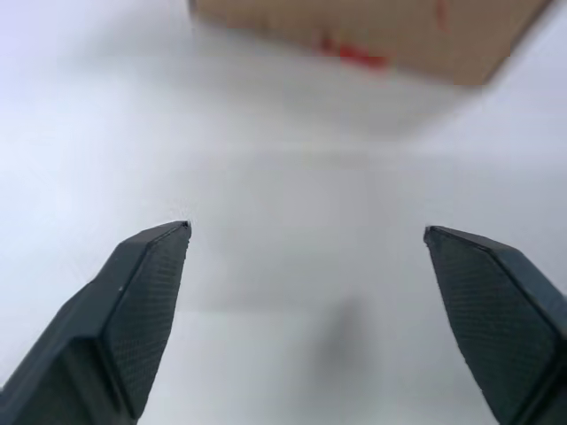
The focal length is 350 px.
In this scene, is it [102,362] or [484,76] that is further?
[484,76]

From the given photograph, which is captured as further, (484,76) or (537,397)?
(484,76)

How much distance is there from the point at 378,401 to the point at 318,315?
0.099 ft

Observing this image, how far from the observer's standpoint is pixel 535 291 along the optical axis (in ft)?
0.206

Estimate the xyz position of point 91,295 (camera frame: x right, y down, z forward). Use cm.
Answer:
(-3.4, 1.4, 6.1)

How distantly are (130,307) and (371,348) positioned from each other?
0.075 metres

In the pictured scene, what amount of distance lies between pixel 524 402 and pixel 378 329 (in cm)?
5.0

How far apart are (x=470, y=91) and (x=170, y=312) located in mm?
157

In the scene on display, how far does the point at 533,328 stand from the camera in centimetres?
6.0

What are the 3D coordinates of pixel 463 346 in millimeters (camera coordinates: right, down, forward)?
(42, 31, 80)

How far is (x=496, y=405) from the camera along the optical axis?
6.9 cm

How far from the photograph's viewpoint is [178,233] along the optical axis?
91 millimetres

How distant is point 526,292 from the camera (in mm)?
63

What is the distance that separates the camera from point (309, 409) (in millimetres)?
99

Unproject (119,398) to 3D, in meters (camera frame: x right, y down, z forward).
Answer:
(-0.030, 0.034, 0.063)

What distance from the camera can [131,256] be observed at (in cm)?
7.0

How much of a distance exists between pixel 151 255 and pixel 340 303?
0.067 m

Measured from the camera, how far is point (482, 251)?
7.5 centimetres

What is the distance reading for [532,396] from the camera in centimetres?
6.0
